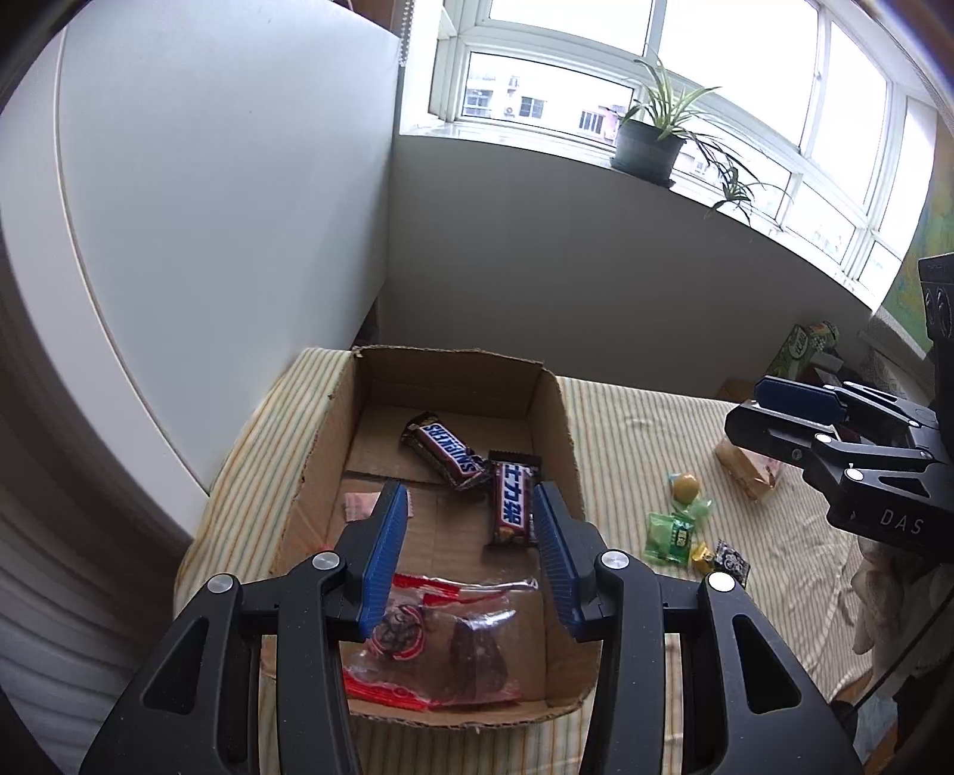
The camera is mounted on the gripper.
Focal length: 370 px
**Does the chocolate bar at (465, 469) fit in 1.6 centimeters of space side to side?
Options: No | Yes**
No

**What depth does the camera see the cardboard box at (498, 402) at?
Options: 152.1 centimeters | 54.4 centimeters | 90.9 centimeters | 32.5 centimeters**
32.5 centimeters

